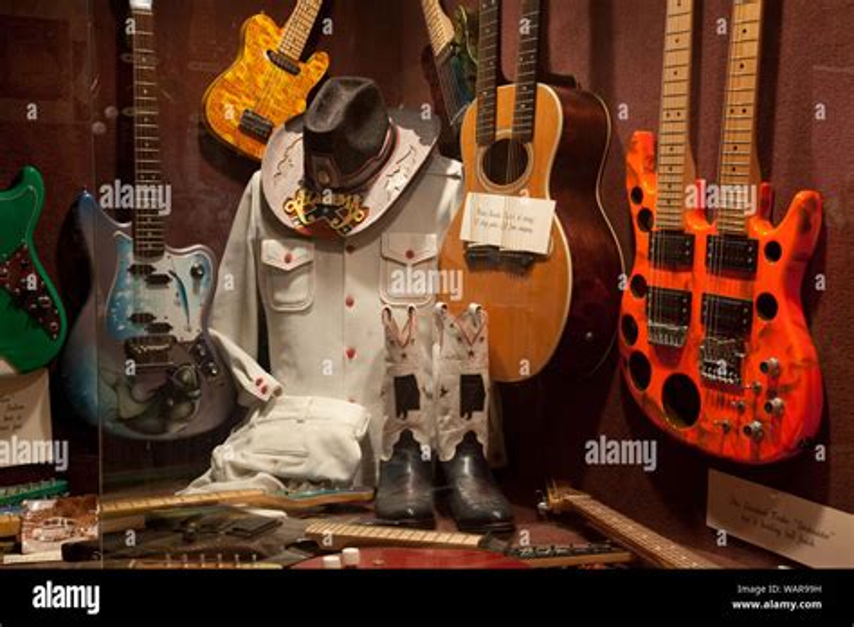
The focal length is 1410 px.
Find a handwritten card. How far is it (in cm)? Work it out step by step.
Location: (508, 222)
Edge pixels: (463, 217), (550, 227)
Apparent size = sqrt((550 - 463)^2 + (227 - 217)^2) = 88 px
True size ≈ 14.2 cm
Distance = focal length * true size / apparent size = 1410 * 14.2 / 88 = 227.5 cm
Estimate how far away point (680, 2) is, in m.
2.150
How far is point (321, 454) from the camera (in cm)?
231.7
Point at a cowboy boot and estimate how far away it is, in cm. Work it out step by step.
Location: (467, 422)
Edge pixels: (444, 305), (478, 532)
Apparent size = sqrt((478 - 444)^2 + (532 - 305)^2) = 230 px
True size ≈ 37.2 cm
Distance = focal length * true size / apparent size = 1410 * 37.2 / 230 = 228.1 cm
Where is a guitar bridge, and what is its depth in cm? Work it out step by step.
Location: (499, 258)
Edge pixels: (465, 254), (536, 260)
Apparent size = sqrt((536 - 465)^2 + (260 - 254)^2) = 71 px
True size ≈ 11.5 cm
Distance = focal length * true size / apparent size = 1410 * 11.5 / 71 = 228.4 cm
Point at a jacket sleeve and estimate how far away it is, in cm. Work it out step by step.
Location: (240, 278)
Edge pixels: (235, 343), (256, 173)
Apparent size = sqrt((256 - 235)^2 + (343 - 173)^2) = 171 px
True size ≈ 28.5 cm
Distance = focal length * true size / apparent size = 1410 * 28.5 / 171 = 235.0 cm
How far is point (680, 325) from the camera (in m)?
2.151
